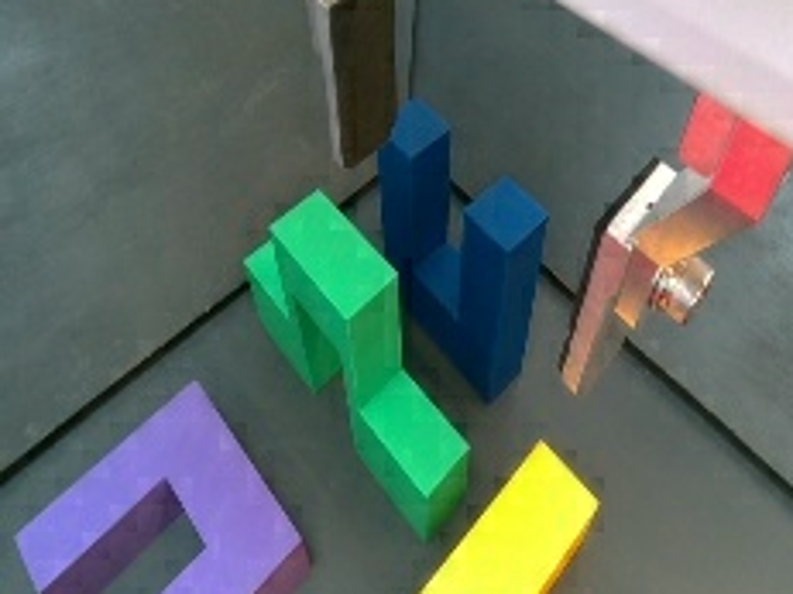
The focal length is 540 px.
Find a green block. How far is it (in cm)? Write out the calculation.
Location: (410, 448)
Opposite edges: (383, 482), (448, 426)
Size in the image = sqrt((448 - 383)**2 + (482 - 426)**2) = 86 px
Actual size ~ 4.4 cm
Depth = focal length * actual size / size in the image = 540 * 4.4 / 86 = 27.6 cm
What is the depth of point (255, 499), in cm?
26.8
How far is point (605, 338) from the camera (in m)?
0.128
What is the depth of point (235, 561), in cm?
25.3
